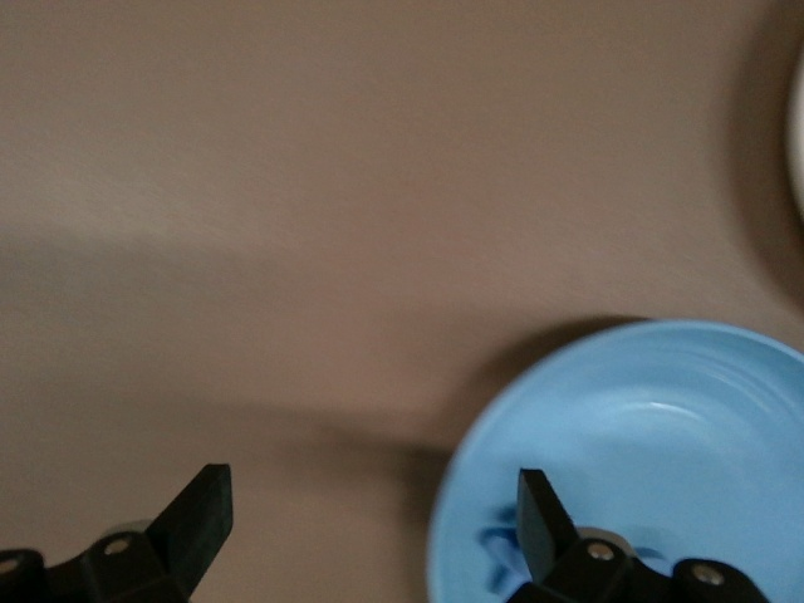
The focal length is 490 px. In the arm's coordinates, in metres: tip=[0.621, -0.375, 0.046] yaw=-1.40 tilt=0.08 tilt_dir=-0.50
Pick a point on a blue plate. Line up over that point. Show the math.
Blue plate: at (662, 427)
Where the gripper would land: (377, 444)
Error right in the image ≈ 0.129 m
Error up in the image ≈ 0.003 m
Image right, in the arm's axes = (cos(yaw), sin(yaw)) = (cos(-1.40), sin(-1.40)) = (0.170, -0.985)
Image up, in the arm's axes = (-sin(yaw), cos(yaw)) = (0.985, 0.170)
Move = error right * image right + error up * image up = 0.129 * (0.170, -0.985) + 0.003 * (0.985, 0.170) = (0.025, -0.127) m
New position = tip + move = (0.621, -0.375) + (0.025, -0.127) = (0.646, -0.502) m
Distance to move = sqrt(0.025^2 + (-0.127)^2) = 0.129 m
Lined up already (within 0.02 m)? 0.129 >= 0.02, so no
